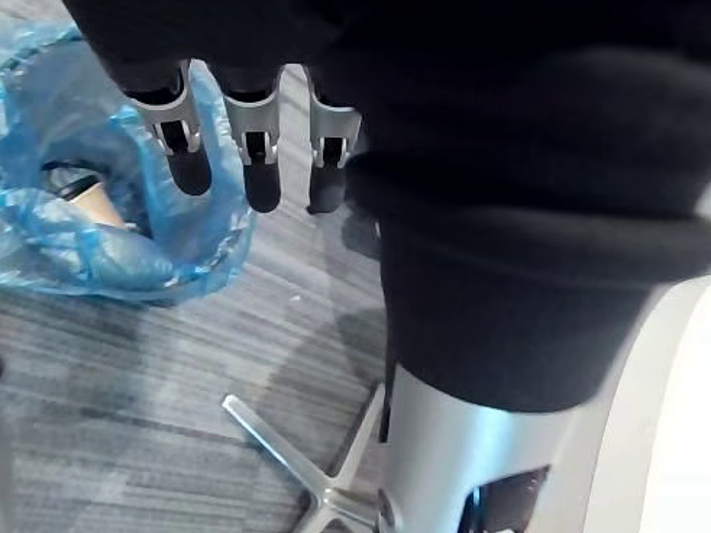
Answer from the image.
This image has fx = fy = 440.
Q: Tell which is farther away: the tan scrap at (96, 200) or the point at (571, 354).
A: the tan scrap at (96, 200)
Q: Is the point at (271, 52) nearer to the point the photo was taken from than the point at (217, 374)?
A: yes
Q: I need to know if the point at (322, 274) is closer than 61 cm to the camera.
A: no
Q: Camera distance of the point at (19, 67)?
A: approx. 40.0 cm
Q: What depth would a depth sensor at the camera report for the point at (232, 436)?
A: approx. 68.6 cm
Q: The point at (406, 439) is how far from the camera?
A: approx. 6.5 cm
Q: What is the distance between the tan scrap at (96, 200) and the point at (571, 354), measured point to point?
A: approx. 62.0 cm
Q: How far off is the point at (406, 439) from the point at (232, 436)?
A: approx. 69.6 cm
